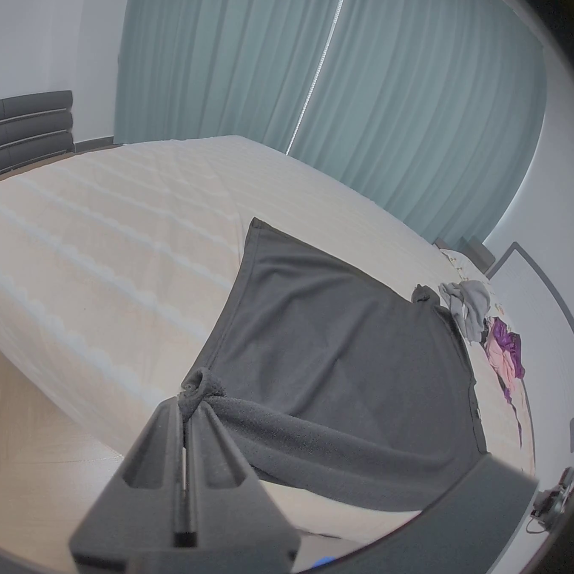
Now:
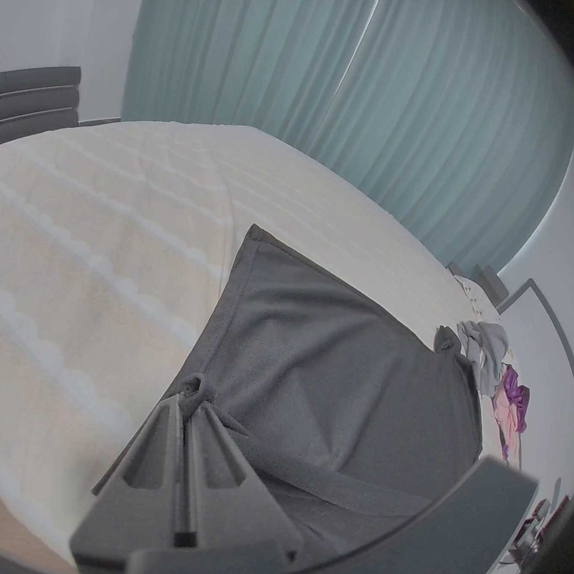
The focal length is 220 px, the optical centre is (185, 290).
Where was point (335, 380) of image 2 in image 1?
[324, 309]
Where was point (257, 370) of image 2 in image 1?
[272, 300]
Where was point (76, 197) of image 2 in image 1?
[126, 207]
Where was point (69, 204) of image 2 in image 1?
[124, 212]
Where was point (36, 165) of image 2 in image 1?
[82, 185]
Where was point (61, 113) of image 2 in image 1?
[57, 136]
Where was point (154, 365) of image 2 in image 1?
[210, 301]
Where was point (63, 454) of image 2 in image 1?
[167, 353]
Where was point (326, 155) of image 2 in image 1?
[309, 152]
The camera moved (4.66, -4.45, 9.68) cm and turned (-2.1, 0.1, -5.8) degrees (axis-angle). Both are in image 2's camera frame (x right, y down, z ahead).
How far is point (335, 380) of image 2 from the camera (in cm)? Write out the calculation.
Match in image 1: (324, 309)
Lens distortion: too large to triangulate
Depth ≈ 16.0 cm
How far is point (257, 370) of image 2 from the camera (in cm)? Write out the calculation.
Match in image 1: (272, 300)
Lens distortion: small
Without the rotation = (272, 300) rotated by (2.1, -0.1, 5.8) degrees = (270, 301)
Disparity in y = 301 - 370 = -69 px
Pixels from centre = 301 - 290 = 11 px
Depth = (focal length * move down - pixels from centre * move ahead) / disparity = (220 * (-4.45) - 11 * 9.68) / (-69) = (-979 - 106.48) / (-69) = -1085.48 / (-69) = 15.7 cm
